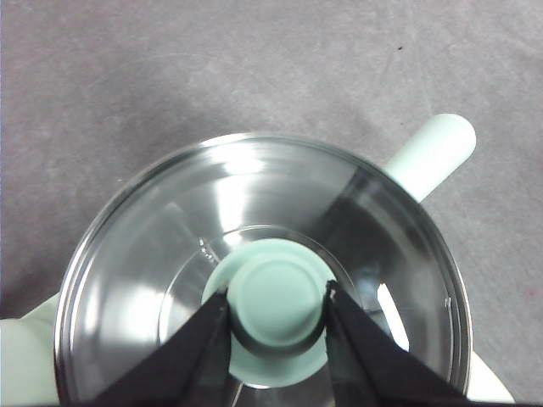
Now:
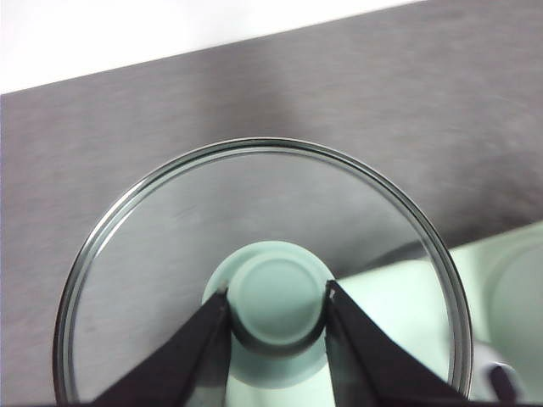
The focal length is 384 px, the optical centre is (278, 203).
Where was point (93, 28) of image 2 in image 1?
out of view
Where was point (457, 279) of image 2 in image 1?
moved
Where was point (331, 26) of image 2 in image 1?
out of view
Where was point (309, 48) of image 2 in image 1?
out of view
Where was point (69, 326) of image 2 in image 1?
moved
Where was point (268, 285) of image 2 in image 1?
moved
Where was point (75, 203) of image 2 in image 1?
out of view
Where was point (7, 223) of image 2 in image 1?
out of view
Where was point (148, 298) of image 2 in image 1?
out of view
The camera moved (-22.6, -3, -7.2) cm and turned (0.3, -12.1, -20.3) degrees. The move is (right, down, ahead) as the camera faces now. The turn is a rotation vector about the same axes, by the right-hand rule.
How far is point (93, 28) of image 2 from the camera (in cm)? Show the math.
Match in image 1: out of view, so can't triangulate
Estimated depth ≈ 39.6 cm
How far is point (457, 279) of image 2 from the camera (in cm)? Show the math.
Match in image 1: it moved, so can't triangulate
Estimated depth ≈ 15.6 cm
